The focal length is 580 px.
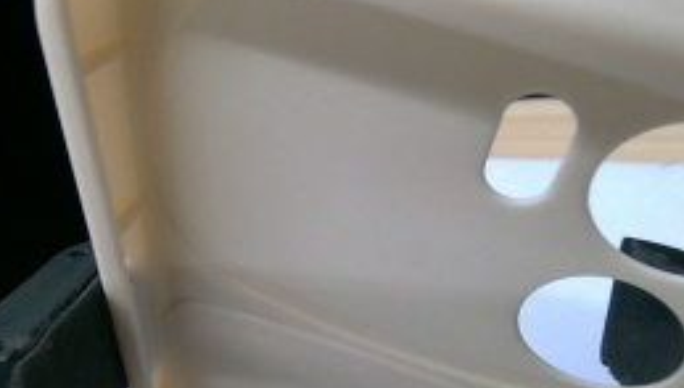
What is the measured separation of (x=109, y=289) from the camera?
0.079 metres

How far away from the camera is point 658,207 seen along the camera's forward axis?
0.317 m

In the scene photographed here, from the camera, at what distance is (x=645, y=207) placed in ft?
1.057

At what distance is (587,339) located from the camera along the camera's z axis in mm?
280

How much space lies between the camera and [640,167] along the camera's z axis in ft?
1.133

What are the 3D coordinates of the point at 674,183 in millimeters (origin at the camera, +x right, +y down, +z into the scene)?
(183, -6, 324)

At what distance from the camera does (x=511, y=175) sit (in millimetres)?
406

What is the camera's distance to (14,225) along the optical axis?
1.031 m

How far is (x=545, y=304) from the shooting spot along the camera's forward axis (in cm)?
30.8

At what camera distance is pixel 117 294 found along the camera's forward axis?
0.079 meters
